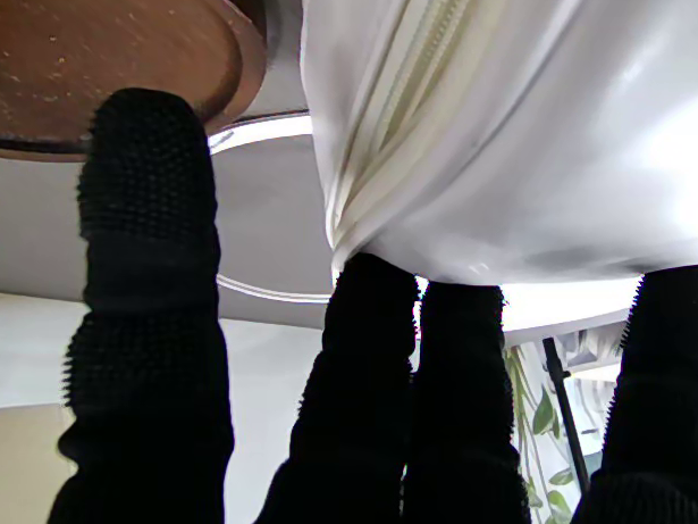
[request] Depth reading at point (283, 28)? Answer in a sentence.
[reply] I'd estimate 191mm.
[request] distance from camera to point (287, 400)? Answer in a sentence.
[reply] It's roughly 588mm from the lens.
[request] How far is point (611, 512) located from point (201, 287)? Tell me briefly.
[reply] Straight line: 71mm.
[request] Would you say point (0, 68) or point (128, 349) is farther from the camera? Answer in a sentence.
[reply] It's point (0, 68).
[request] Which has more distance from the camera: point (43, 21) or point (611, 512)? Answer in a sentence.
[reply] That would be point (43, 21).
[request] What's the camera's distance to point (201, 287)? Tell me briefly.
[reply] Estimated at 87mm.
